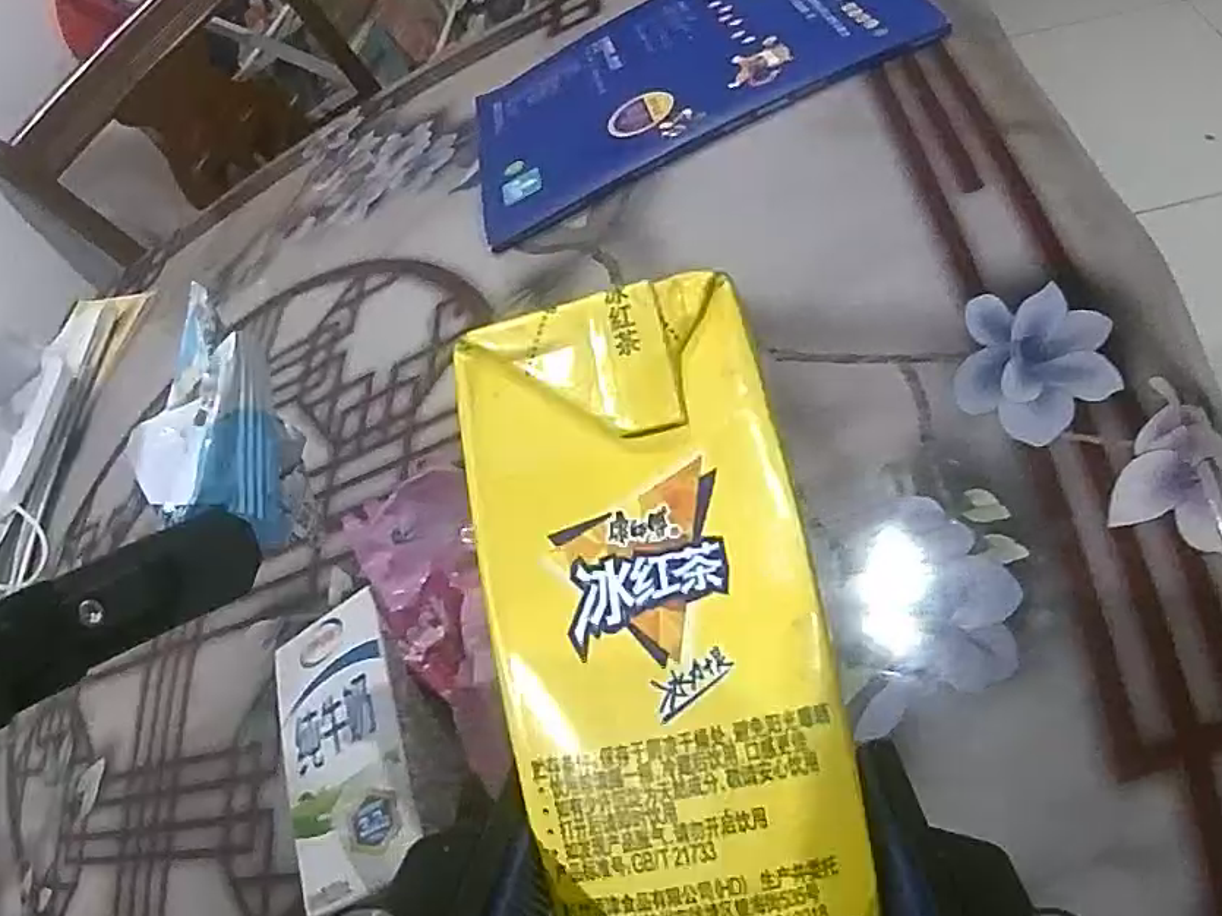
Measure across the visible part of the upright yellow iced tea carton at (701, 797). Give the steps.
Physical span ≈ 3.7 cm
Endpoints: (532, 833), (856, 766)
Span in the image = sqrt((856 - 532)^2 + (833 - 766)^2) = 331 px
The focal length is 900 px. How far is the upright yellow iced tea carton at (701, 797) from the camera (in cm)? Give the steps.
Depth = focal length * physical span / span in the image = 900 * 3.7 / 331 = 10.1 cm
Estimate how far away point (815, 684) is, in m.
0.097
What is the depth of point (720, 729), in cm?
9.6
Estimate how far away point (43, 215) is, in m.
0.777
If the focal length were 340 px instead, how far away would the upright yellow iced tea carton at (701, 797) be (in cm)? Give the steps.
Depth = focal length * physical span / span in the image = 340 * 3.7 / 331 = 3.8 cm
